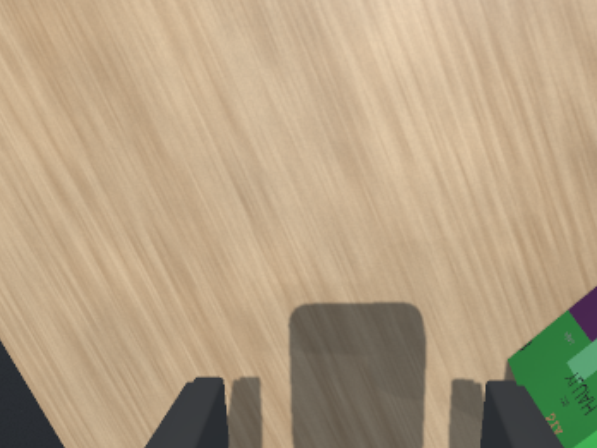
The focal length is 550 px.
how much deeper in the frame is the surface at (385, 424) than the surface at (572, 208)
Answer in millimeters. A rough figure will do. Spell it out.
twenty-six millimetres
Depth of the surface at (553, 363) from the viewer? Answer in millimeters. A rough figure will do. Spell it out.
one hundred thirty-six millimetres
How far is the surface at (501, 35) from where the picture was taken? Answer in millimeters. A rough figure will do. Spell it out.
one hundred thirty-six millimetres
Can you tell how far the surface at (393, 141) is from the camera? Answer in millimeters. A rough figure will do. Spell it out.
one hundred forty-seven millimetres
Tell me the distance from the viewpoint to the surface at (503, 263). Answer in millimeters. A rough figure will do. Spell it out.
one hundred fifty millimetres
